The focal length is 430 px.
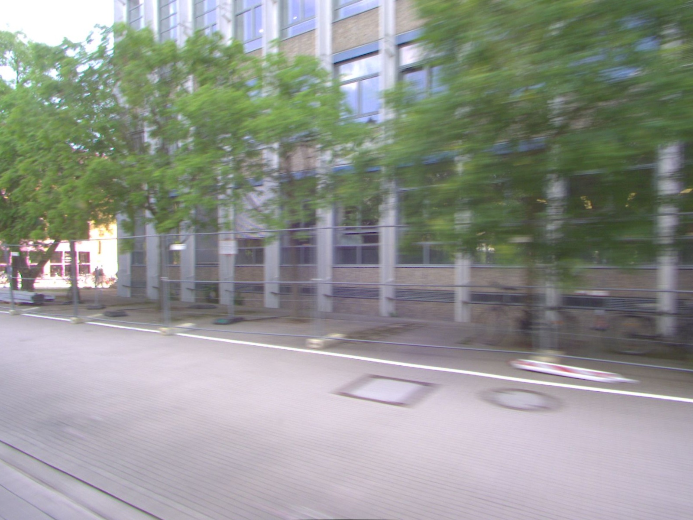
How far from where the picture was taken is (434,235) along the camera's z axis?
624 centimetres

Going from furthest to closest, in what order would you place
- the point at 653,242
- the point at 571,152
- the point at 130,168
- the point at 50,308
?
the point at 50,308 → the point at 130,168 → the point at 653,242 → the point at 571,152

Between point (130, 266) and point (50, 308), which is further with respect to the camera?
point (130, 266)

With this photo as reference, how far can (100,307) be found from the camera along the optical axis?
1340cm

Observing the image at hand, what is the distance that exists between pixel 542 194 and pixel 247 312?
921 cm

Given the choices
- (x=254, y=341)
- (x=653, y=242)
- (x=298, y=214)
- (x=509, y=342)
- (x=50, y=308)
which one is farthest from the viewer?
(x=50, y=308)

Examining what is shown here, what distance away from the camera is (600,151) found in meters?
4.78

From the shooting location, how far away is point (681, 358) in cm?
657

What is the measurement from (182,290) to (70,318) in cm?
958

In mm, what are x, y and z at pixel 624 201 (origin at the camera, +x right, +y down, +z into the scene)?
(3351, -679, 5161)

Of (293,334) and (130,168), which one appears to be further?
(130,168)

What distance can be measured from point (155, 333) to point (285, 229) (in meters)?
3.36

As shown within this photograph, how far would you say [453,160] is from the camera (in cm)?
603

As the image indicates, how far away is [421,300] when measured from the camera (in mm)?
14847

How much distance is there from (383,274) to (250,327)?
22.0 feet

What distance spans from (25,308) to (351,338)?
10.7 meters

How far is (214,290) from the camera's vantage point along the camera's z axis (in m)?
20.0

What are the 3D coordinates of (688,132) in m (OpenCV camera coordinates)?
(3.66, -1.31, 4.59)

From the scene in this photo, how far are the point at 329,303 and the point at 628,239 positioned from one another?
12317 mm

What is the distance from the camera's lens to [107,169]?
976 centimetres

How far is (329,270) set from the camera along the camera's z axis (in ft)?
54.9

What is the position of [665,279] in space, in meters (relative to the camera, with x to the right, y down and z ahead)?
(8.46, 0.51, 11.30)
